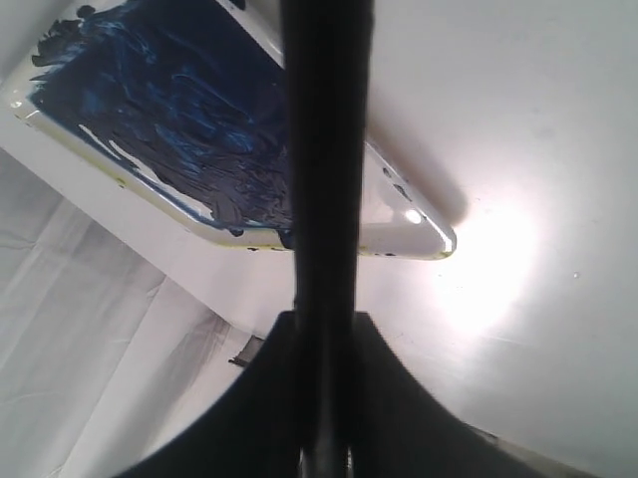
(1) How far off is pixel (372, 177) from whoever took this picture? (Unit: centimetres) No need to be exact.
Solution: Approx. 23 centimeters
(2) How far off is pixel (18, 402) from whoever took this picture? (Unit: centimetres) No need to be exact.
Solution: Approx. 67 centimeters
(3) How far off is pixel (463, 103) from whoever took this picture? (Unit: centimetres) No need to be exact.
Solution: Approx. 17 centimeters
(4) How far off is pixel (96, 452) from whoever took this picture? (Unit: centimetres) No need to be exact.
Solution: Approx. 84 centimeters
(5) How far off is pixel (172, 195) from whoever took this picture? (Unit: centimetres) No need to be exact.
Solution: Approx. 38 centimeters
(6) How far off is pixel (153, 293) from whoever took this picture? (Unit: centimetres) No need to be exact.
Solution: Approx. 86 centimeters
(7) What is the distance between the camera and pixel (119, 376)? (Unit: centimetres) No need to be exact.
Solution: Approx. 84 centimeters
(8) Using depth, how far is pixel (153, 293) from pixel (172, 195)? (Unit: centimetres) No need to be exact.
Solution: Approx. 53 centimeters
